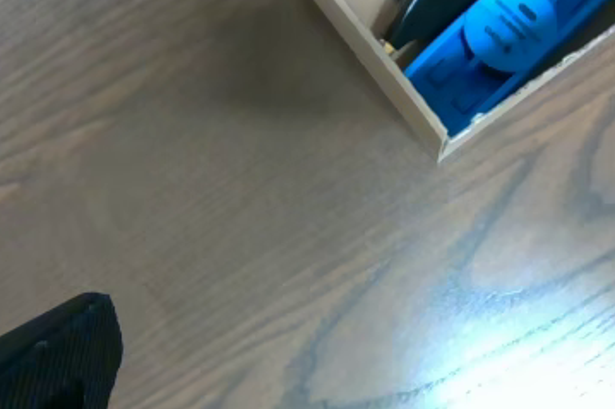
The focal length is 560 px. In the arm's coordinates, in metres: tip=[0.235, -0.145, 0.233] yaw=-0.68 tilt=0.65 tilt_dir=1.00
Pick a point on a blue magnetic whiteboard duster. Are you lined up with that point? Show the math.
Blue magnetic whiteboard duster: at (477, 62)
Going straight down, the gripper lands at: (399, 261)
Gap right in the image ~ 0.046 m
Gap up in the image ~ 0.115 m
Image right, in the arm's axes = (cos(yaw), sin(yaw)) = (cos(-0.68), sin(-0.68)) = (0.778, -0.629)
Image up, in the arm's axes = (-sin(yaw), cos(yaw)) = (0.629, 0.778)
Move = gap right * image right + gap up * image up = 0.046 * (0.778, -0.629) + 0.115 * (0.629, 0.778) = (0.108, 0.061) m
Target = tip + move = (0.235, -0.145) + (0.108, 0.061) = (0.343, -0.084) m
Length of the move = sqrt(0.108**2 + 0.061**2) = 0.124 m
Lined up (within 0.02 m)? 0.124 >= 0.02, so no
